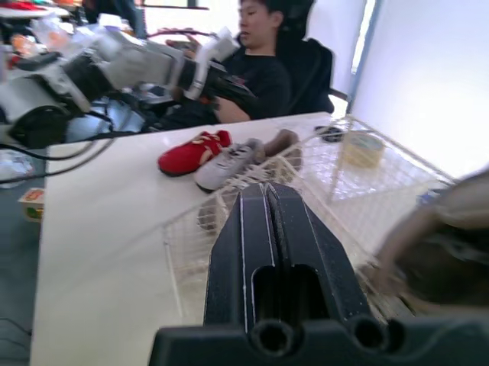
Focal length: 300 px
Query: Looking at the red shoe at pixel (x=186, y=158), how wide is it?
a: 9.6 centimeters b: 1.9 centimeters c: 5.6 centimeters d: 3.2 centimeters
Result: c
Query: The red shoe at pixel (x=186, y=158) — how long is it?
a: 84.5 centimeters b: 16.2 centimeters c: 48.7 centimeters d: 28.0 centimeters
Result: b
